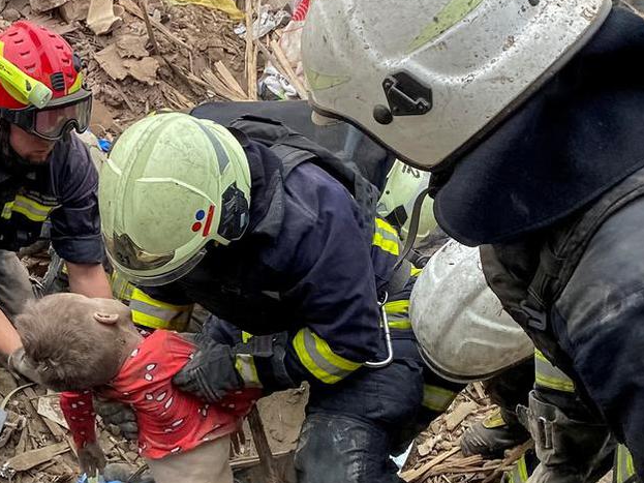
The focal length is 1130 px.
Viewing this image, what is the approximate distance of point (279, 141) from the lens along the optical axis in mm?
3662

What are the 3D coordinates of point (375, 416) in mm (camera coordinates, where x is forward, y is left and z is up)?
(3511, -156, -530)

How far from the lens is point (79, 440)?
387cm

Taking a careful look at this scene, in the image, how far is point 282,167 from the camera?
11.4 feet

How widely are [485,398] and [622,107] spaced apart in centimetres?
333

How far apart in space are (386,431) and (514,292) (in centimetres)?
143

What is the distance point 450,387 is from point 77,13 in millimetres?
4351

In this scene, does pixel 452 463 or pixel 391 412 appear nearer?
pixel 391 412

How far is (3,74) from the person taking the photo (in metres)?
3.91

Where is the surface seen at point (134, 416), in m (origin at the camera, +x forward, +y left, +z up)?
(3.68, 0.61, -0.58)

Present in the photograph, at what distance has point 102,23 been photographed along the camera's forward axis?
23.0 feet

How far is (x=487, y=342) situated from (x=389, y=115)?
120cm

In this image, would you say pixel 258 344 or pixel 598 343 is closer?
pixel 598 343

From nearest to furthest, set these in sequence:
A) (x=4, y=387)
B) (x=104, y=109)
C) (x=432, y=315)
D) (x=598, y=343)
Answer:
1. (x=598, y=343)
2. (x=432, y=315)
3. (x=4, y=387)
4. (x=104, y=109)

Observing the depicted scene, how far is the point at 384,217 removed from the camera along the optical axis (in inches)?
172

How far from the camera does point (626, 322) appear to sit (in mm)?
1813

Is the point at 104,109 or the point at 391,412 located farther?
the point at 104,109

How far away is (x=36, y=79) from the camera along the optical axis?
3929 mm

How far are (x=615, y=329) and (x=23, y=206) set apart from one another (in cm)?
309

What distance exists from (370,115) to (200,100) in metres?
5.25

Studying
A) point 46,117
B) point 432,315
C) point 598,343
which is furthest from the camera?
point 46,117

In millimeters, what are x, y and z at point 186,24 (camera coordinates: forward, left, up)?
(7793, 936, 1501)

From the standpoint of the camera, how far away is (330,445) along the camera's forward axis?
3452mm
